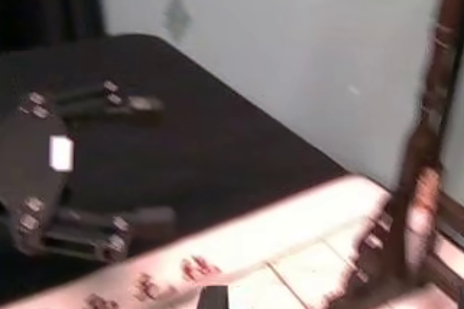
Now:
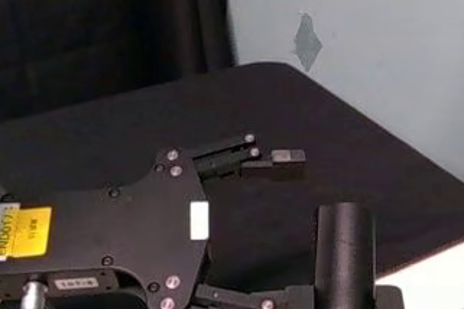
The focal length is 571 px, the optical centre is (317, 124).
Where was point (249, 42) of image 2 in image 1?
[120, 12]
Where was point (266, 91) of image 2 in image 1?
[134, 59]
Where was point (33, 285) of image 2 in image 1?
out of view
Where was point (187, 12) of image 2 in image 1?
out of view
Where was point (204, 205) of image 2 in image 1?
[67, 142]
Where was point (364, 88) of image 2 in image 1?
[228, 60]
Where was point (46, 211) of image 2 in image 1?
out of view
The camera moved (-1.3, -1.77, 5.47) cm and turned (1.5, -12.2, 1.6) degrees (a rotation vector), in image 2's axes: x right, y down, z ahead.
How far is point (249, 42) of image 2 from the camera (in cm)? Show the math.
Match in image 1: (120, 12)
Lens distortion: small
Without the rotation = (120, 12) rotated by (-1.5, 12.2, -1.6) degrees = (246, 36)
Parallax in y = 36 - 42 = -6 px, too small to triangulate
Estimated depth ≈ 83.7 cm
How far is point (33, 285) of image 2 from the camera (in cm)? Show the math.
Match in image 1: out of view, so can't triangulate
Estimated depth ≈ 24.3 cm
